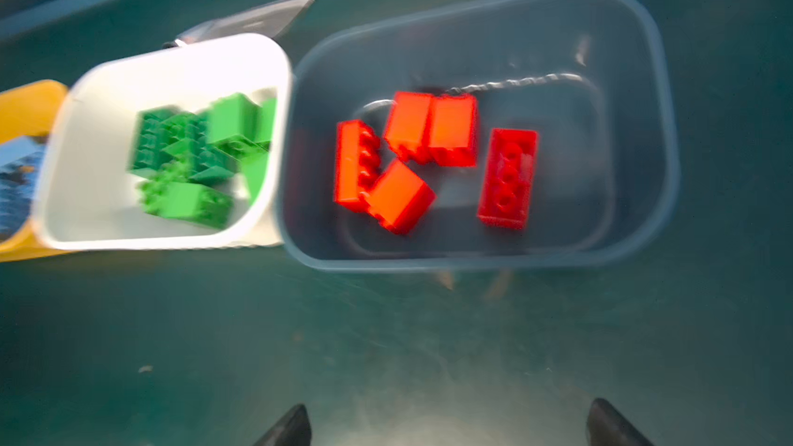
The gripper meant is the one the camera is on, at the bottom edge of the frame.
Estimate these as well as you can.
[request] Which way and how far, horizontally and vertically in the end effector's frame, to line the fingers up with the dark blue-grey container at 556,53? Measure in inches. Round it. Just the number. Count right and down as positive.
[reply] [3, -4]
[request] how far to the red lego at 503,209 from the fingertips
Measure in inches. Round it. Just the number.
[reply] 6
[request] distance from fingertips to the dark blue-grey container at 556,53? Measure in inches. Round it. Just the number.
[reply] 9
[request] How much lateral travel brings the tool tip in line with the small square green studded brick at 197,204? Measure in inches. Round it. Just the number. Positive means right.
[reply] -8
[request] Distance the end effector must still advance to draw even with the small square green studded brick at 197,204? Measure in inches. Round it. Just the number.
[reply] 8
